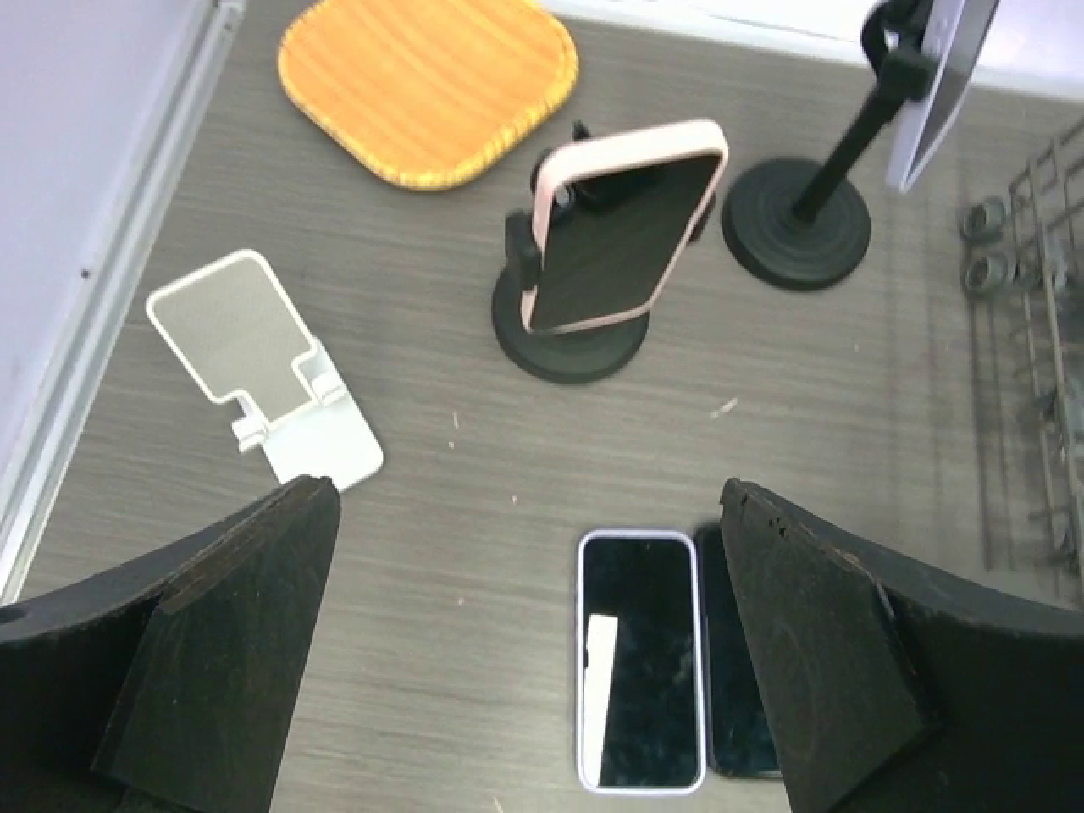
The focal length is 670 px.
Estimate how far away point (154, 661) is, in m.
0.08
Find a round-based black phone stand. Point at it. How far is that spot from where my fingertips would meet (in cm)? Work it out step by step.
Where the fingertips would meet: at (528, 491), depth ≈ 14.9 cm
Round-based black phone stand: at (788, 253), depth ≈ 48.5 cm
Ahead = object depth - fingertip depth = 48.5 - 14.9 = 33.6 cm
Right of the fingertips ≈ 18.2 cm
Down from the fingertips ≈ -13.3 cm
Straight-line distance = sqrt(ahead^2 + right^2 + down^2) = sqrt(33.6^2 + 18.2^2 + (-13.3)^2) = 40.5 cm
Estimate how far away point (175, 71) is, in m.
0.56
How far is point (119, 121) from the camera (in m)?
0.52
